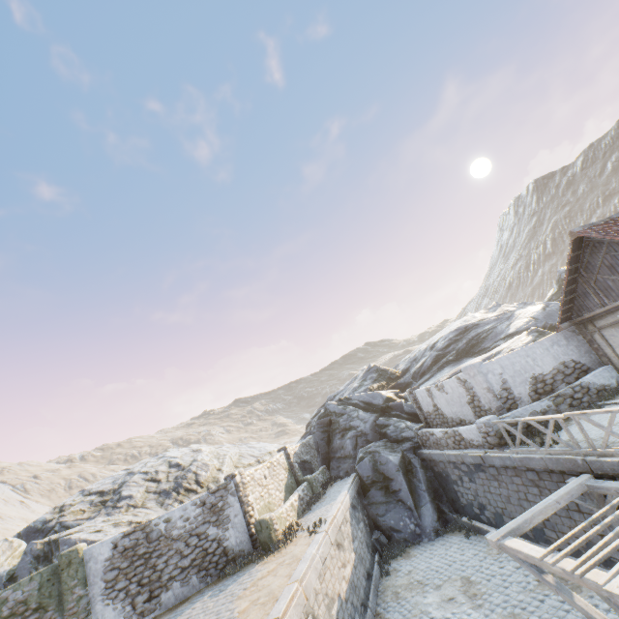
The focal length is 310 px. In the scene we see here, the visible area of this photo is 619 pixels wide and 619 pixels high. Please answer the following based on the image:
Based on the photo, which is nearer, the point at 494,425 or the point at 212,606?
the point at 212,606

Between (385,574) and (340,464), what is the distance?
7.28m

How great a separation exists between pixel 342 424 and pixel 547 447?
516 inches

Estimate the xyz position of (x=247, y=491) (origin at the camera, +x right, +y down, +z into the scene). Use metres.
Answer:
(-2.72, 7.95, 13.50)

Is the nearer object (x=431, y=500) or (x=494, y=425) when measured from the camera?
(x=494, y=425)

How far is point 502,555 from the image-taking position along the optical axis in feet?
37.7

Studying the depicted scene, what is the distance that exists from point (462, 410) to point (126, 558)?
15037 millimetres

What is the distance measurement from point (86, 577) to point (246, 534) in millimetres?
5551

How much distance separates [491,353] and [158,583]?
868 inches

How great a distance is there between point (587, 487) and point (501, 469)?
4.44m

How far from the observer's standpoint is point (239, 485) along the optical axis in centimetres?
1338

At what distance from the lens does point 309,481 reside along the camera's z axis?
17.9m

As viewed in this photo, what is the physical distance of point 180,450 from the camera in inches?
1053

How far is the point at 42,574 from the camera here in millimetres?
10641

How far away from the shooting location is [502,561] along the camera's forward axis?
11.2m

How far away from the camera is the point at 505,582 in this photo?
33.3 ft

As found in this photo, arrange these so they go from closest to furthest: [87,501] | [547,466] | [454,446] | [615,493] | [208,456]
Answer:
[615,493]
[547,466]
[454,446]
[87,501]
[208,456]

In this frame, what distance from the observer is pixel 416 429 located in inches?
698

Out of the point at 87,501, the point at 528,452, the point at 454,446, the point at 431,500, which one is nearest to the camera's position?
the point at 528,452

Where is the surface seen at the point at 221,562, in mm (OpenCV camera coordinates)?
(-3420, 9883, 12094)

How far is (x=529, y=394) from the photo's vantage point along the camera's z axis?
12758 millimetres

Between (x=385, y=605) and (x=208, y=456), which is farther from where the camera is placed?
(x=208, y=456)

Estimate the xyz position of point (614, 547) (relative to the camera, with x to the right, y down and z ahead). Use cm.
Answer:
(522, 408, 529)
